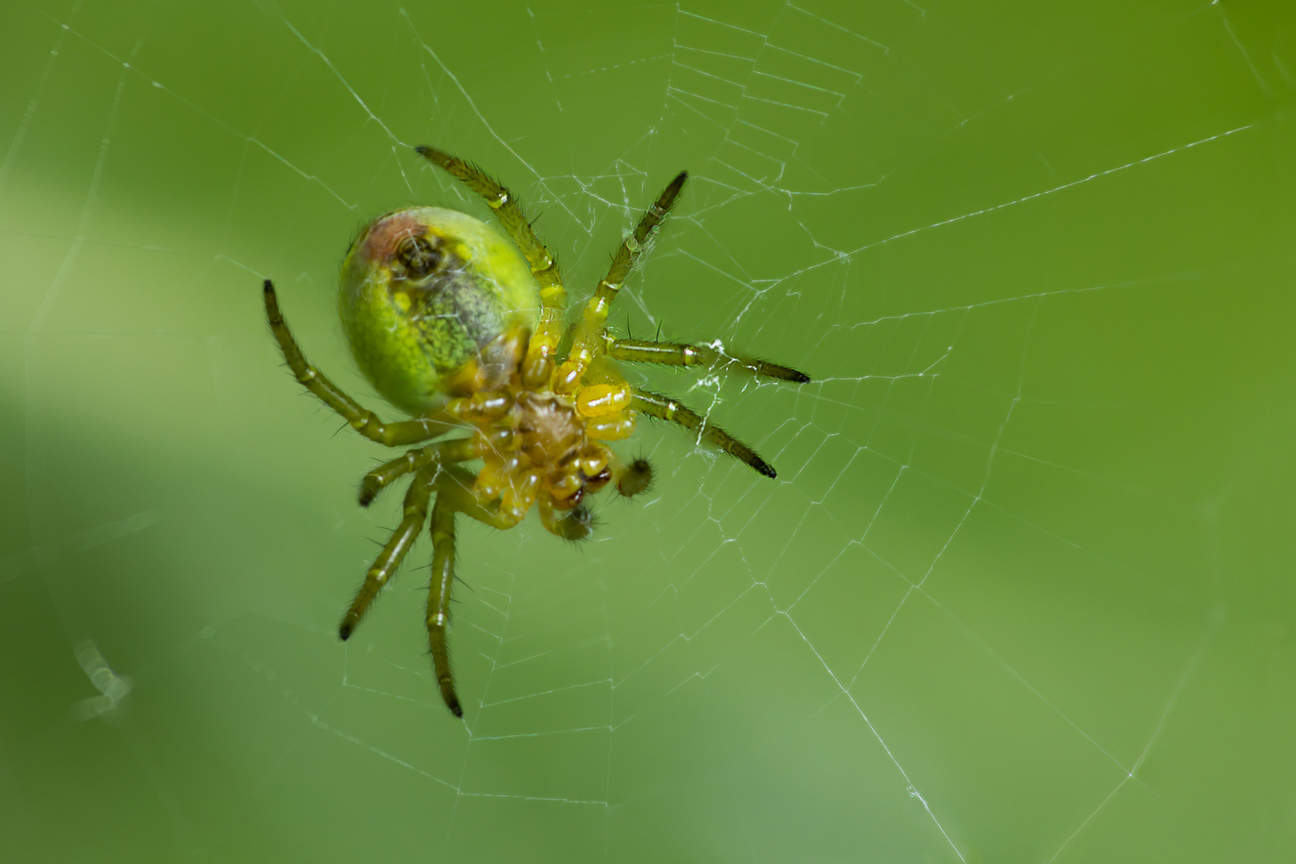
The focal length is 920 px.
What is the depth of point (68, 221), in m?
0.021
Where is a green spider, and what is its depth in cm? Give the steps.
Position in the image: (494, 380)
Opposite edges: (439, 150), (459, 714)
Size in the image = sqrt((459 - 439)^2 + (714 - 150)^2) = 564 px
Real size ≈ 1.1 cm
Depth = focal length * real size / size in the image = 920 * 1.1 / 564 = 1.8 cm
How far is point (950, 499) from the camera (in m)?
0.022
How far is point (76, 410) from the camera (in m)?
0.022
